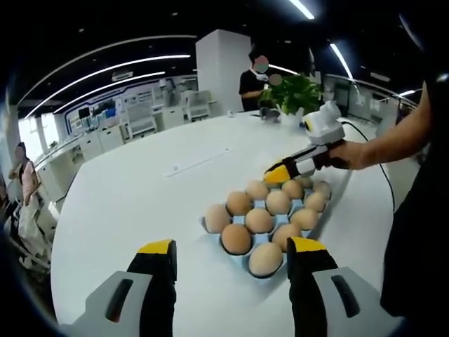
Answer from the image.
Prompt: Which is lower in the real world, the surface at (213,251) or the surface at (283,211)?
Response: The surface at (213,251)

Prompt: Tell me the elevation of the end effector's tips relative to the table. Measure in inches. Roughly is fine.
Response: 4in

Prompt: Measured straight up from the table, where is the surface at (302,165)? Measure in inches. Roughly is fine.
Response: 4in

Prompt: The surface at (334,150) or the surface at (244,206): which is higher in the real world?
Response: The surface at (334,150)

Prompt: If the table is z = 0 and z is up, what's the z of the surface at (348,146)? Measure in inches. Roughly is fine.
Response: 5in

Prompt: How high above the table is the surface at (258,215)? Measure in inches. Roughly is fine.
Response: 2in

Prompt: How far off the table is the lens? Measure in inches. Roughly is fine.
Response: 9in

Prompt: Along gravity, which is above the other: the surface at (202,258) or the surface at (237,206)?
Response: The surface at (237,206)

